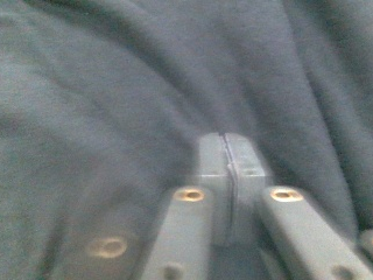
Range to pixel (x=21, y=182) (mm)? 129mm
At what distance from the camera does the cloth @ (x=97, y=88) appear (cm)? 15.3cm
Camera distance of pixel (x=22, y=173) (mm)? 130mm
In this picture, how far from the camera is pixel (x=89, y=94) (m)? 0.151m
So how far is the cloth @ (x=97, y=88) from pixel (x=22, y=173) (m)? 0.060m
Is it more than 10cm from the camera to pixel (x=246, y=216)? nope
